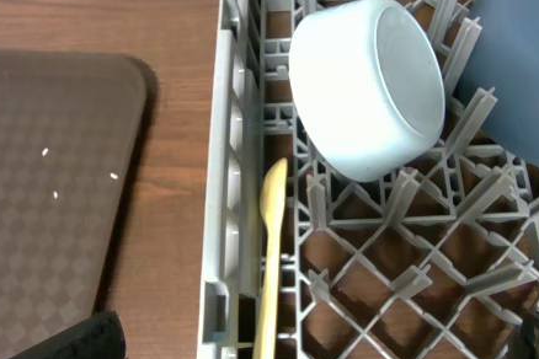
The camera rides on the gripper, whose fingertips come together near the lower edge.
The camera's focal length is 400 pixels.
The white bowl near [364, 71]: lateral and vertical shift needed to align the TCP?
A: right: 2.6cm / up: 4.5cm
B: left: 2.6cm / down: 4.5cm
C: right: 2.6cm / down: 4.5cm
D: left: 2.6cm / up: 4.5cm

A: right: 2.6cm / up: 4.5cm

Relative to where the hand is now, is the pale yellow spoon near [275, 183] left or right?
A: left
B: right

A: left

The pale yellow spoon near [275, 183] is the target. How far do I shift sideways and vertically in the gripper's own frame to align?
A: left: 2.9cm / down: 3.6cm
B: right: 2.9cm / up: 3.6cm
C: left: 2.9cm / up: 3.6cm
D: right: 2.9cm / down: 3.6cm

A: left: 2.9cm / down: 3.6cm

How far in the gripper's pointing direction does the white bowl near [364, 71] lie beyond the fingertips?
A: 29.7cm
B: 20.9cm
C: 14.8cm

C: 14.8cm

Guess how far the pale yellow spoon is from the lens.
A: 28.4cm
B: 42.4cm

A: 28.4cm

